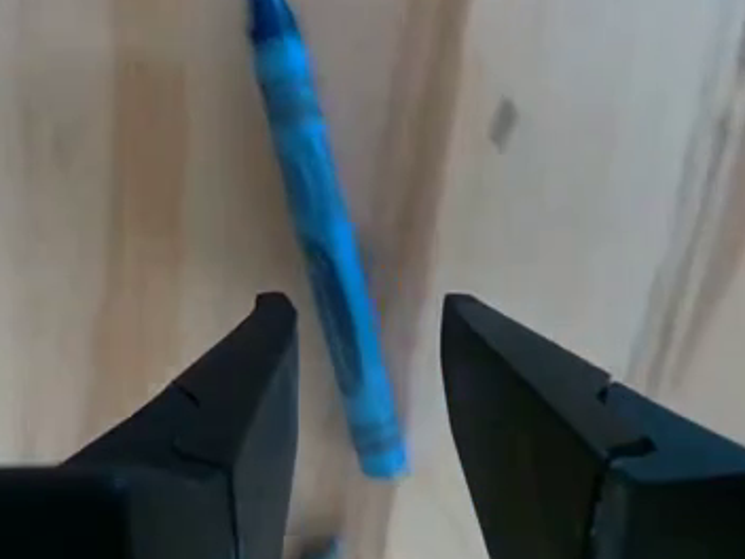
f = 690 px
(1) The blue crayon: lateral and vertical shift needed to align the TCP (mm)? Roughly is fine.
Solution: left 8 millimeters, then up 10 millimeters
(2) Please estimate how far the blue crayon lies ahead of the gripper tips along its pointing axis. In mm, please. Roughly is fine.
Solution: about 10 millimeters
